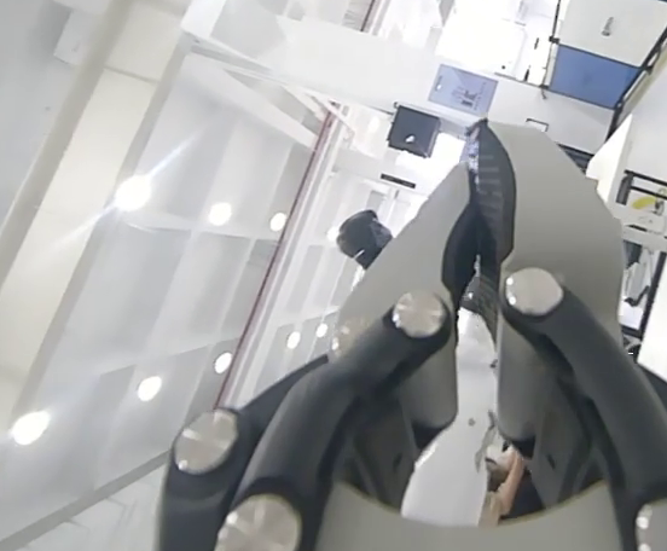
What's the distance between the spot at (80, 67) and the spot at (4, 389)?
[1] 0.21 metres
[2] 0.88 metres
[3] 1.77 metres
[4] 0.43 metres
3

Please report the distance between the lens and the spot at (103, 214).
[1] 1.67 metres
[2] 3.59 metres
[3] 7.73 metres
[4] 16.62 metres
2

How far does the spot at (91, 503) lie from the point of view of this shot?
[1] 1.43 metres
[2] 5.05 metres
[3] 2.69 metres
2

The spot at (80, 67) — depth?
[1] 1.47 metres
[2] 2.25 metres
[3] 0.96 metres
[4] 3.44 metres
4

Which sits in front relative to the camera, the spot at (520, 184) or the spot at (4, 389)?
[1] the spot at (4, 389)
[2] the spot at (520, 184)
2

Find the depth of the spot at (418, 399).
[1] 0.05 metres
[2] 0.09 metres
2

